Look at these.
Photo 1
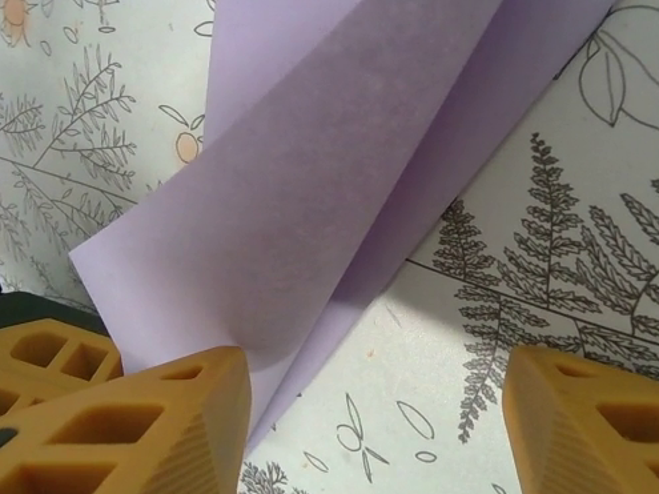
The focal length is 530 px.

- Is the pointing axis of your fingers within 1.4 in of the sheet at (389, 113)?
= no
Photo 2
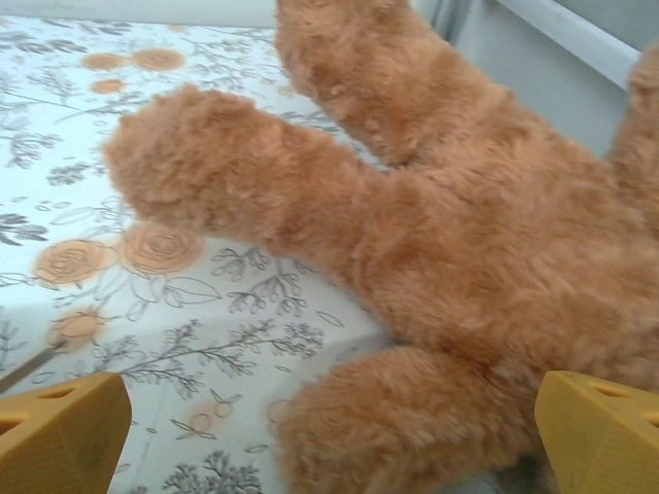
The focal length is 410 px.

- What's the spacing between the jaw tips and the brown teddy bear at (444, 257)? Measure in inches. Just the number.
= 2.8
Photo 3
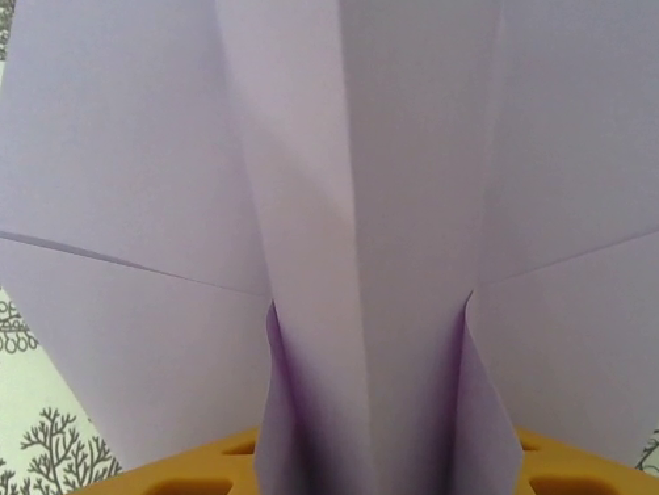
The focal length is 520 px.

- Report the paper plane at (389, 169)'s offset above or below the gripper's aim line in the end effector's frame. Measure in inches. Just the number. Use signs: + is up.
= 1.9
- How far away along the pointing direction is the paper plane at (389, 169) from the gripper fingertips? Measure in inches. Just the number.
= 0.3
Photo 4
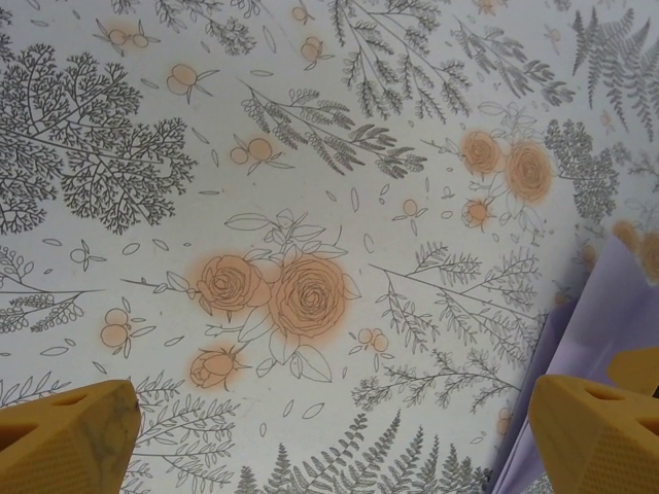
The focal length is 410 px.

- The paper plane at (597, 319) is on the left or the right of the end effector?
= right
